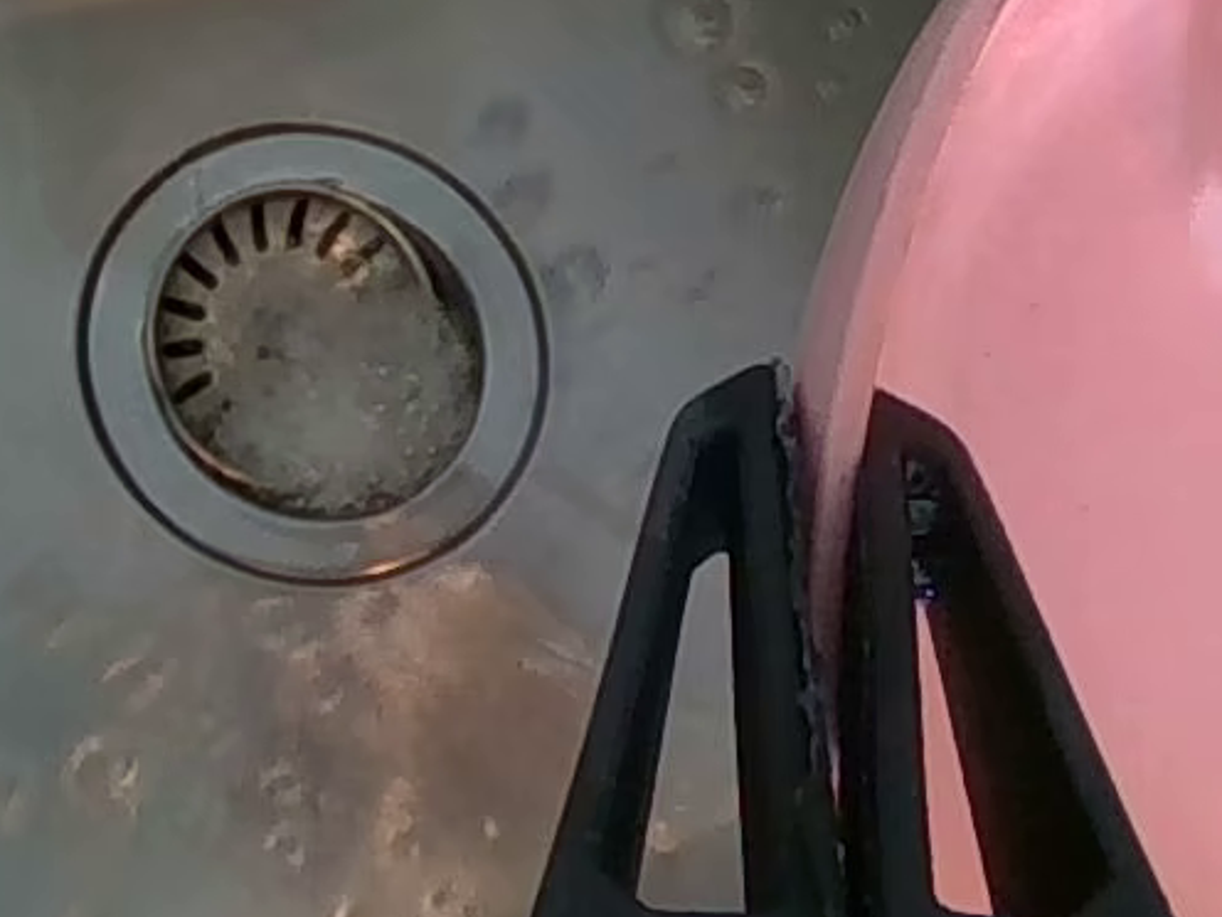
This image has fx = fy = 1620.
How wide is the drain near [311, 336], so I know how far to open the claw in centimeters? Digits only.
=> 11.8
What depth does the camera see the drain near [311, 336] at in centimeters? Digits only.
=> 41.4
